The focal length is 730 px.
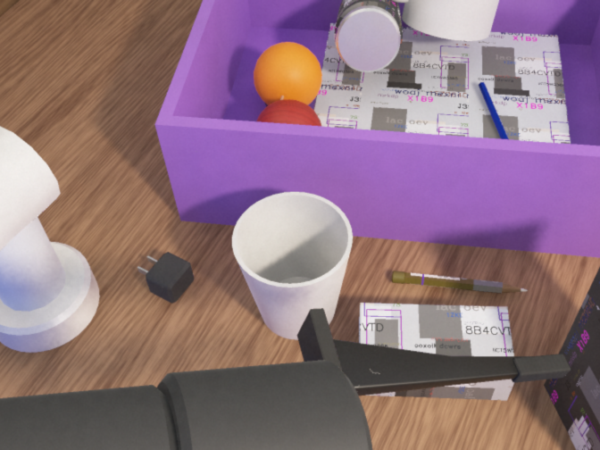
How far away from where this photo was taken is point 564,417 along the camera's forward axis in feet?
1.735

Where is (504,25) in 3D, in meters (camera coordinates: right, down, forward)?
(0.221, -0.217, 0.795)

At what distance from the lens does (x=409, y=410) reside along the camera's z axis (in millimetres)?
547

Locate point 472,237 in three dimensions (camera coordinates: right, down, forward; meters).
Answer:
(0.148, 0.010, 0.629)

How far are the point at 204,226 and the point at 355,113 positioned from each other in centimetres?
18.3

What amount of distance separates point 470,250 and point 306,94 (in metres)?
0.205

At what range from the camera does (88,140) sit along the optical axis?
743 mm

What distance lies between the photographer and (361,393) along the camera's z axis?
0.869ft

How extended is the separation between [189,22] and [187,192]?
0.306m

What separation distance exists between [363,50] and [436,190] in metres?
0.163

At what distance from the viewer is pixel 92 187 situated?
2.305 feet

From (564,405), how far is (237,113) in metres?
0.420

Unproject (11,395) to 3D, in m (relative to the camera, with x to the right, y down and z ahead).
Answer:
(-0.223, 0.132, 0.569)

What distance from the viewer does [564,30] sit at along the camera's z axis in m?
0.789

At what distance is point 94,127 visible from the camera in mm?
755

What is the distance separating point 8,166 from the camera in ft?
1.604

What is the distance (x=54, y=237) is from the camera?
0.666m

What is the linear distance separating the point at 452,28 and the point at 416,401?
13.54 inches
